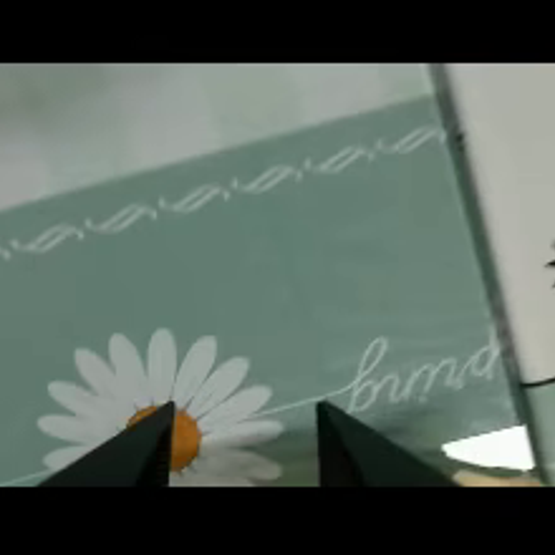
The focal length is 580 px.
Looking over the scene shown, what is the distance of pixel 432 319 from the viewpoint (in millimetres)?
292

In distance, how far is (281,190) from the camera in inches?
10.81

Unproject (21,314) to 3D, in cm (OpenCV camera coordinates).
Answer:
(-12.2, 1.7, 26.8)

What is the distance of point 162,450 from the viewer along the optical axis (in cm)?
16.9

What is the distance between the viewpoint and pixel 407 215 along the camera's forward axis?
11.18 inches

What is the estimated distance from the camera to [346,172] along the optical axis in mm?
277

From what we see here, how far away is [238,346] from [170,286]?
4.5 centimetres

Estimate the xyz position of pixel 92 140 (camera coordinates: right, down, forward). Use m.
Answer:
(-0.084, -0.063, 0.262)

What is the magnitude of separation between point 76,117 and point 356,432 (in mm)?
188

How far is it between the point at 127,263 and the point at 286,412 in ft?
0.355

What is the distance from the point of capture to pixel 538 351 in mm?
298

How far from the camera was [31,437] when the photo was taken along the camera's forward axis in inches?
10.95

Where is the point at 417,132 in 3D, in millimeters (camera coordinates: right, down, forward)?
(65, -68, 279)

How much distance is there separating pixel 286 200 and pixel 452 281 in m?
0.092

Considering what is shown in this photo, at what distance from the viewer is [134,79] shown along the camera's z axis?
261 mm

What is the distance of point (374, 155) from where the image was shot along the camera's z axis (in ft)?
0.912

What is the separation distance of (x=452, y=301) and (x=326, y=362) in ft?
0.227

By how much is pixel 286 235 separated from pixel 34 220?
118 mm
